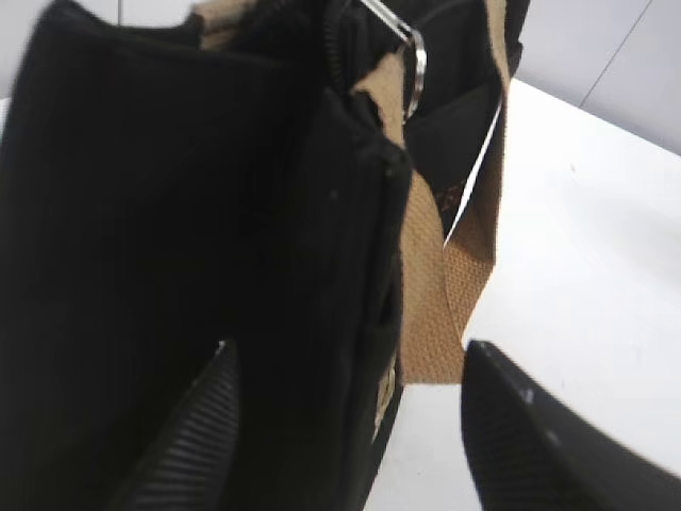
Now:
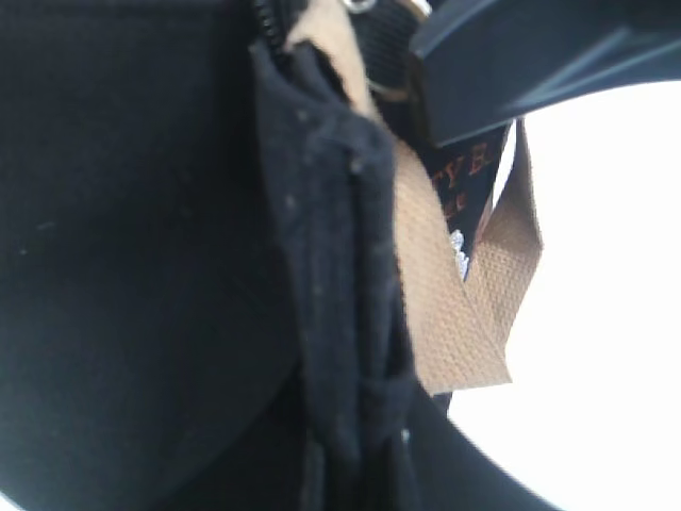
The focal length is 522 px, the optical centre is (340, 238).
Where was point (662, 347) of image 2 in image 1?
[589, 387]
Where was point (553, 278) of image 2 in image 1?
[497, 322]
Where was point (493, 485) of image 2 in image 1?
on the gripper
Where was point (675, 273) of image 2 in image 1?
[600, 323]
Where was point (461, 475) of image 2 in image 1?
on the gripper
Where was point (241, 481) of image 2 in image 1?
on the gripper
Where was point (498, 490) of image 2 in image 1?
on the gripper
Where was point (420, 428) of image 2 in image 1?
on the gripper
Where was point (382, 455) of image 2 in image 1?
on the gripper
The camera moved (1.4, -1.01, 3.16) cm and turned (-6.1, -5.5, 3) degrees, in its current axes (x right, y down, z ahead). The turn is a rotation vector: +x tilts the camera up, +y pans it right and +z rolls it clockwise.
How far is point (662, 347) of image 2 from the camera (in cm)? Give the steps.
In image 1: (589, 387)
Lens distortion: small
With the camera's turn undone = (589, 387) rotated by (6.1, 5.5, -3) degrees = (653, 320)
Parallax in y = 320 - 347 = -27 px
Pixels from centre = 320 - 238 = 82 px
Depth = (focal length * move down - pixels from centre * move ahead) / parallax = (522 * (-1.01) - 82 * 3.16) / (-27) = (-527.22 - 259.12) / (-27) = -786.34 / (-27) = 29.1 cm
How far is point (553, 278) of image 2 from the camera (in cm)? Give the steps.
In image 1: (497, 322)
Lens distortion: small
With the camera's turn undone = (497, 322) rotated by (6.1, 5.5, -3) degrees = (554, 258)
Parallax in y = 258 - 278 = -20 px
Pixels from centre = 258 - 238 = 20 px
Depth = (focal length * move down - pixels from centre * move ahead) / parallax = (522 * (-1.01) - 20 * 3.16) / (-20) = (-527.22 - 63.2) / (-20) = -590.42 / (-20) = 29.5 cm
